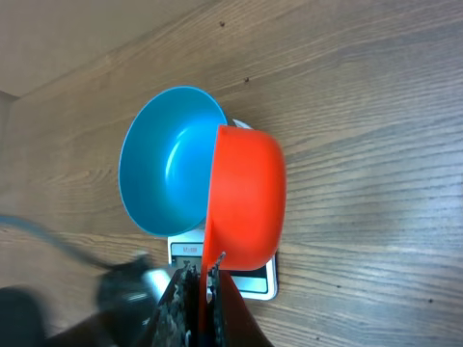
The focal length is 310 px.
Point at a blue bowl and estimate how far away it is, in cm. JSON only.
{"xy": [170, 141], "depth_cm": 42.0}
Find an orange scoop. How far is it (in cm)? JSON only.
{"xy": [247, 178], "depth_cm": 11.4}
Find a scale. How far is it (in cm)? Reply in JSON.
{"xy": [256, 282], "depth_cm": 34.8}
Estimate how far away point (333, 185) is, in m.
0.33
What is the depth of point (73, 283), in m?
0.57
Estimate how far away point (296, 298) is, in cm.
33.5
